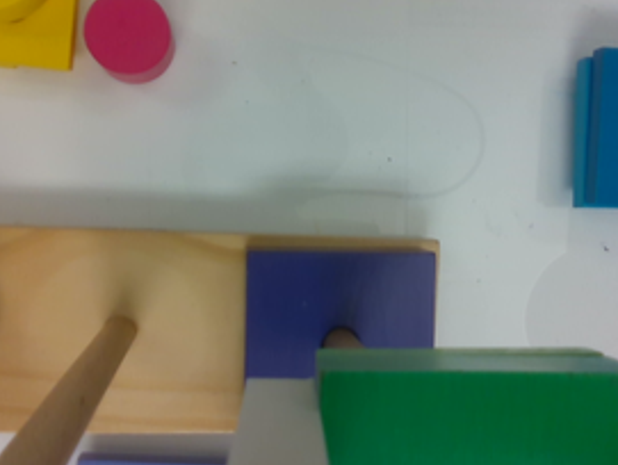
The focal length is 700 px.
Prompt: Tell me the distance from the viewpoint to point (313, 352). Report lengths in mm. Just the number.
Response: 290

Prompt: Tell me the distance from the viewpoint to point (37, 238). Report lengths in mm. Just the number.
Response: 291

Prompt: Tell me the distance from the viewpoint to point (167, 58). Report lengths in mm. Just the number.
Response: 298

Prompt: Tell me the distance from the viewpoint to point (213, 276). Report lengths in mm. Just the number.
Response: 300

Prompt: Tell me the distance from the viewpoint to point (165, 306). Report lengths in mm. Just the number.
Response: 299

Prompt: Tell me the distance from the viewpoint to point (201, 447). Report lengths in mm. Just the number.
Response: 322

